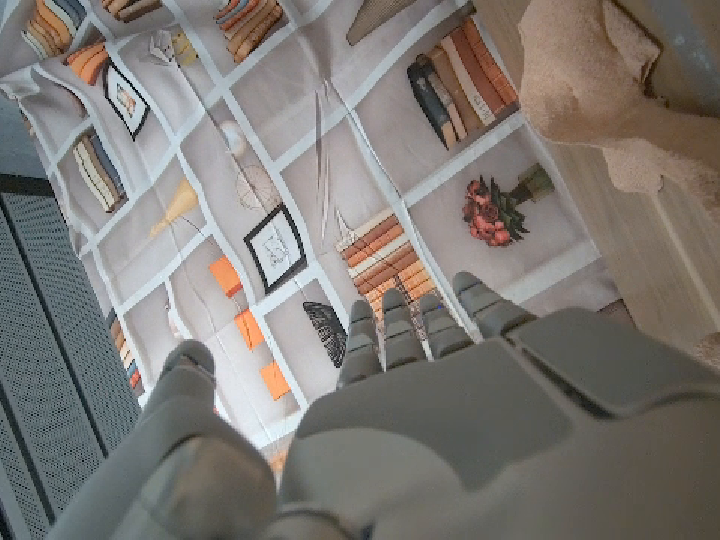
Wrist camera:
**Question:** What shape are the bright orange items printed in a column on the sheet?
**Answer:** They are roughly square.

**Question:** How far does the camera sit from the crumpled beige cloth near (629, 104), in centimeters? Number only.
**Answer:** 22.2

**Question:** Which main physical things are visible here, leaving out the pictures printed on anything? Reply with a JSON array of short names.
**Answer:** ["grey robotic hand", "printed shelf-pattern sheet", "beige cloth", "wood-look surface", "dark perforated panel"]

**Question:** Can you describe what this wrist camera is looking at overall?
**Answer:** A grey robotic hand with several jointed fingers reaches over a wrinkled fabric or sheet printed with pictures of shelves holding books, frames and flowers. A beige cloth lies on a wood-look surface at the upper right, and a dark perforated panel is visible on the left.

